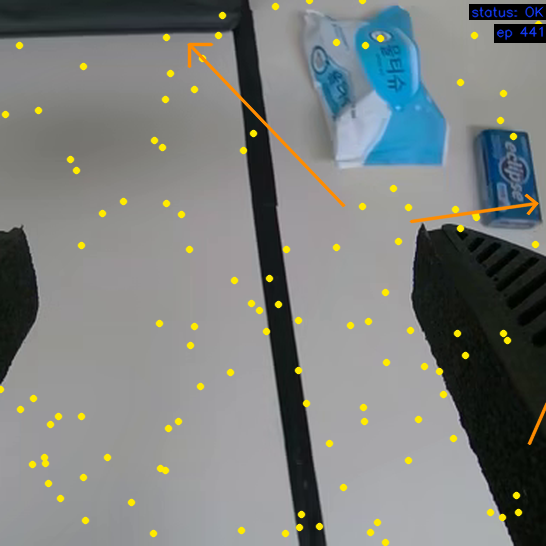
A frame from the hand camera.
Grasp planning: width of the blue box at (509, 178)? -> 4.2cm
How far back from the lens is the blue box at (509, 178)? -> 43.0cm
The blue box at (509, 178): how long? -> 8.0cm
